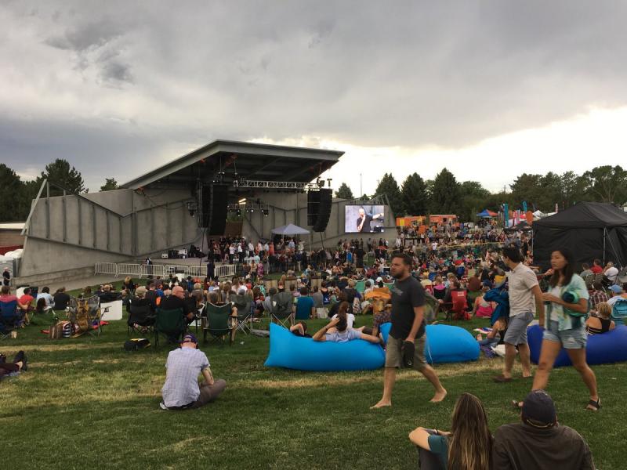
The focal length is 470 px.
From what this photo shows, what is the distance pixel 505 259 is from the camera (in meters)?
5.20

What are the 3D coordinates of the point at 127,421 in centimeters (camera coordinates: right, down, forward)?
(-188, 188, 479)

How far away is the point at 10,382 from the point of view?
21.4 feet

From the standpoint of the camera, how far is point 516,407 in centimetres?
445

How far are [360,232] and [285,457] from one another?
30.9m

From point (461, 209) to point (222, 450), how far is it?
216ft

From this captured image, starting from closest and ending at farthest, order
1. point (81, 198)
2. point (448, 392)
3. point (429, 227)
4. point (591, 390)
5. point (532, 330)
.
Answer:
point (591, 390)
point (448, 392)
point (532, 330)
point (81, 198)
point (429, 227)

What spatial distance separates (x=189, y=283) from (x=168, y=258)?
1021 centimetres

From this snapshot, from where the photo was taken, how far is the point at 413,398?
4.91 meters

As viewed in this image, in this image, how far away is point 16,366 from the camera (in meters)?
6.91

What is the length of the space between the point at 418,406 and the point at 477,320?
660 centimetres

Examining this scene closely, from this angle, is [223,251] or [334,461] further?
[223,251]

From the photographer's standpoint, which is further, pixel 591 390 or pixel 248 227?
pixel 248 227

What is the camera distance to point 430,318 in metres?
4.86

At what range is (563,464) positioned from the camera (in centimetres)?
244

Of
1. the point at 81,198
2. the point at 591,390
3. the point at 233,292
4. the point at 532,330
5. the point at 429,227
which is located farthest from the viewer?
the point at 429,227

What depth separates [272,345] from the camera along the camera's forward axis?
23.0ft

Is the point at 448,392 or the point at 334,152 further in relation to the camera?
the point at 334,152

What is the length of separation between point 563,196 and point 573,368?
7477 centimetres

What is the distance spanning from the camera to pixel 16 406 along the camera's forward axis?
5.56 meters

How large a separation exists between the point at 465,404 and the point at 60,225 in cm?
2439

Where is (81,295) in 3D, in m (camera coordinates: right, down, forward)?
(-6.09, 1.60, 12.43)

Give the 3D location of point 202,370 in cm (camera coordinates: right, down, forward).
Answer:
(-124, 153, 530)
